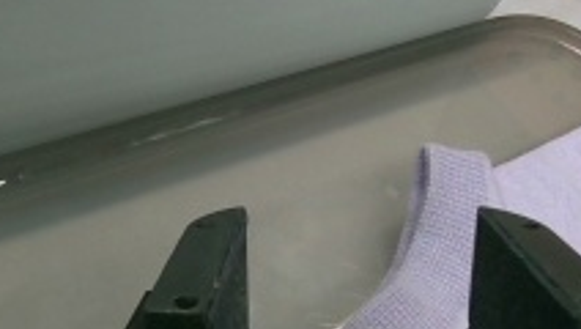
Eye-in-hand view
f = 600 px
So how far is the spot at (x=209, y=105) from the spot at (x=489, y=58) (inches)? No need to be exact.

4 in

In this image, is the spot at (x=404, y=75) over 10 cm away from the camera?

yes

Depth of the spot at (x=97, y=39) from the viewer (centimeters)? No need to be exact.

14 cm

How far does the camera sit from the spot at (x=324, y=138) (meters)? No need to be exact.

0.18 m

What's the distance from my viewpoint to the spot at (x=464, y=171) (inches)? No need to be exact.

6 in

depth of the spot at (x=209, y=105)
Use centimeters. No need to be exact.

18 cm

